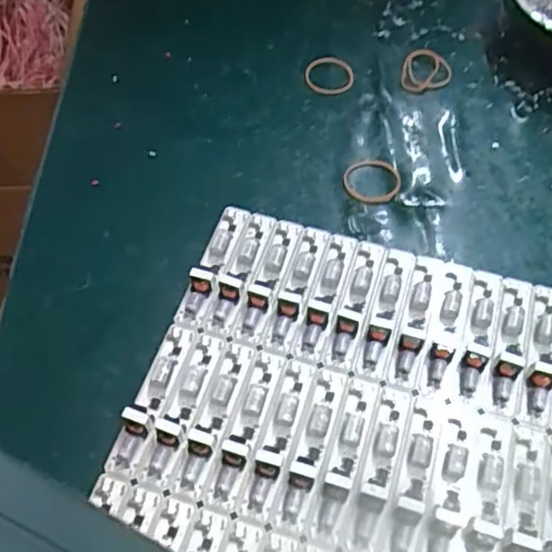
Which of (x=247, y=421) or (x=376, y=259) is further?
(x=376, y=259)

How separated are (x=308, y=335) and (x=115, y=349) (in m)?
0.09

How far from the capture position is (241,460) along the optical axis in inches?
10.64

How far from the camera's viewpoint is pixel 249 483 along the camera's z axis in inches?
10.60

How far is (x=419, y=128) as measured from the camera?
0.37 meters

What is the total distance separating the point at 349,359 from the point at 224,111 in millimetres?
180

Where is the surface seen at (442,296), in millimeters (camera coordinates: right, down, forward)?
(82, 10, 313)

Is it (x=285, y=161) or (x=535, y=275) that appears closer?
(x=535, y=275)

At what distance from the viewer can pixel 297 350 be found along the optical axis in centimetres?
30.1

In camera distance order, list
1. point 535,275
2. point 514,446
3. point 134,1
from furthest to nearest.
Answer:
point 134,1 → point 535,275 → point 514,446

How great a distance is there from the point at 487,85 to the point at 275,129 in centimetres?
13.6

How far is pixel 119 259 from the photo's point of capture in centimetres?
33.7

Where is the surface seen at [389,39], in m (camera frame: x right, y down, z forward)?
(0.073, -0.152, 0.413)

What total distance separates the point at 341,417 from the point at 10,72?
84.4cm

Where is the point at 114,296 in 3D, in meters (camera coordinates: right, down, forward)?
(-0.081, 0.011, 0.324)

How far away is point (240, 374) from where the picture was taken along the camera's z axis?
11.68 inches

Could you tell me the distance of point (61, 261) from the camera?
33.1 cm

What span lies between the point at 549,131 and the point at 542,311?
0.406 ft

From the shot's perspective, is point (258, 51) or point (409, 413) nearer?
point (409, 413)

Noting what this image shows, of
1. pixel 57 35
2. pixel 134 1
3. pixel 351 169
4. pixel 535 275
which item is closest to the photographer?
pixel 535 275

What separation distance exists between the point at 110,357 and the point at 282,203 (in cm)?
12.1

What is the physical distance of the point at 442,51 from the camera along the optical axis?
0.41 metres

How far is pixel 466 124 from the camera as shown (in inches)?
14.75
